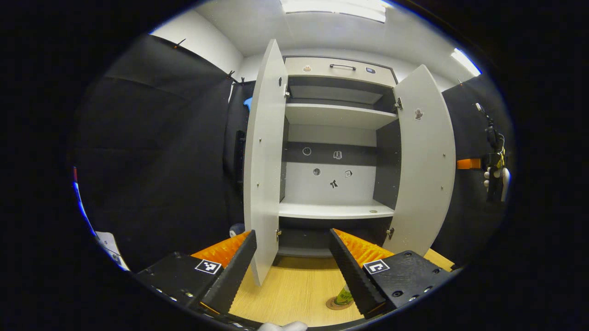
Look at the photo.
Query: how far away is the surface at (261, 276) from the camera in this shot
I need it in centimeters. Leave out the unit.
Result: 26.9
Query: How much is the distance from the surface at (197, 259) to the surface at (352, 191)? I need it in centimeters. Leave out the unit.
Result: 74.6
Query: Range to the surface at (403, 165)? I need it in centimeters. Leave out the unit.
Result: 42.5
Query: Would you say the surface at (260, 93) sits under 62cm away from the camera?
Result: yep
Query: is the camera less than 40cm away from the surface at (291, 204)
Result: nope
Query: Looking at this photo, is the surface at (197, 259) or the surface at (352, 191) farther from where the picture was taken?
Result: surface at (352, 191)
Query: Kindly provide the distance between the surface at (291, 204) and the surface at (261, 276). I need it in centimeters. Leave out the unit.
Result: 35.8
